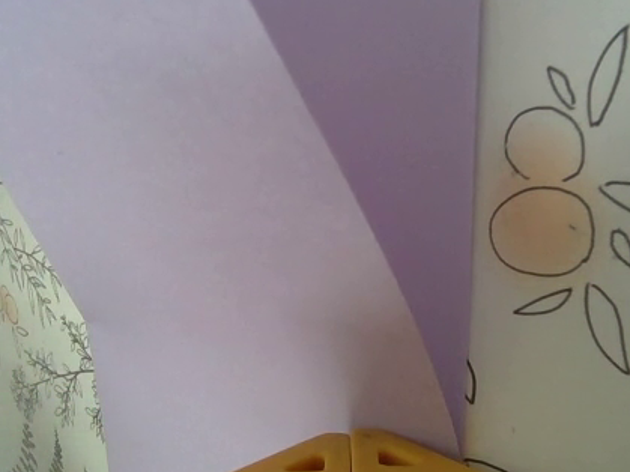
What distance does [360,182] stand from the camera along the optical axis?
0.265 feet

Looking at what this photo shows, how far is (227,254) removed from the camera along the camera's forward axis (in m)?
0.102

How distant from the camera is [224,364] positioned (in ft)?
0.362

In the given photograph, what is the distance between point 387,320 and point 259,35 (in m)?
0.045

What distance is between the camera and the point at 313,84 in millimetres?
82

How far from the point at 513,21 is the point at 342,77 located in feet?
0.075

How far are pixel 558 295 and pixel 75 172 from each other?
4.10 inches

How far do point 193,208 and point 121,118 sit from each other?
0.079 ft

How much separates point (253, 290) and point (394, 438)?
33 millimetres

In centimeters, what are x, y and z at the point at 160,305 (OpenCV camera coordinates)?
(-3.1, 1.4, 12.1)

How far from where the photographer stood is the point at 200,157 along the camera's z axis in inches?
3.98

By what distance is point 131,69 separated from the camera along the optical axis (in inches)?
4.22

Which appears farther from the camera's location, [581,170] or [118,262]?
[118,262]

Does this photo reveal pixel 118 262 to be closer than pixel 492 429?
No

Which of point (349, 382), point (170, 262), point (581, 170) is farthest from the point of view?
point (170, 262)

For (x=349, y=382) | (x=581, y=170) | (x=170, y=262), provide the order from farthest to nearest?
(x=170, y=262) > (x=349, y=382) > (x=581, y=170)

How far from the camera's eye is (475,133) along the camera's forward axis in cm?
7.2

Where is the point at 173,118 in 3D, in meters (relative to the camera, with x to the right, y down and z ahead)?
(-0.024, -0.020, 0.103)

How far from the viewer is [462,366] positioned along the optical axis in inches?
3.08

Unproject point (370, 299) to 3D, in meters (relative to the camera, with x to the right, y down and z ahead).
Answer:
(0.008, 0.009, 0.084)

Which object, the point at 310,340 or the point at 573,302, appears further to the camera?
the point at 310,340

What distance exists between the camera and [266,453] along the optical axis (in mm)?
108
